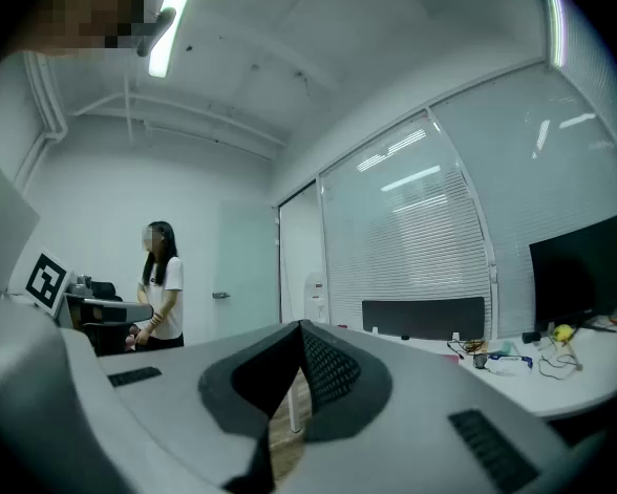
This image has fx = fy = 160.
distance from the spot at (288, 160) to the spot at (380, 165)? Use metres. Close to 1.50 metres.
Say the depth of the spot at (380, 165). Use metres. 1.15 metres or so.
Between the spot at (289, 240) and the spot at (288, 160), which is further from where the shot was taken? Probably the spot at (289, 240).
What depth would a depth sensor at the camera report for the spot at (335, 196)? Use metres. Estimated at 1.50 metres.
Tell me the distance between the camera and the spot at (303, 282). Use metres. 2.69 metres or so.
What is the distance between the camera and the spot at (192, 191)? Use metres. About 1.72 metres.
